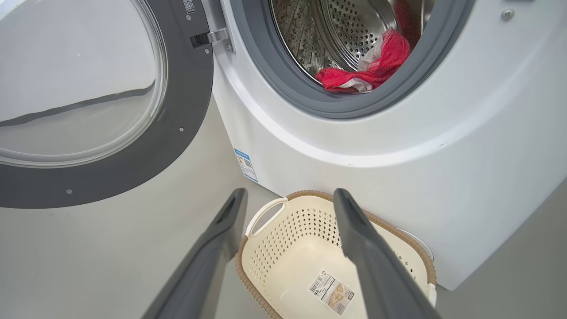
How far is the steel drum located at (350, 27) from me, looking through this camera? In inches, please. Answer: The camera is 23.7 in from the steel drum located at (350, 27).
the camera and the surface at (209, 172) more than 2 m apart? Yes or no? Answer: No
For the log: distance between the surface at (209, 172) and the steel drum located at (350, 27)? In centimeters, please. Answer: roughly 67.3 cm
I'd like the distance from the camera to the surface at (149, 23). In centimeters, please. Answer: The depth is 33.5 cm.
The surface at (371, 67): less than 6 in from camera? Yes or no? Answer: No
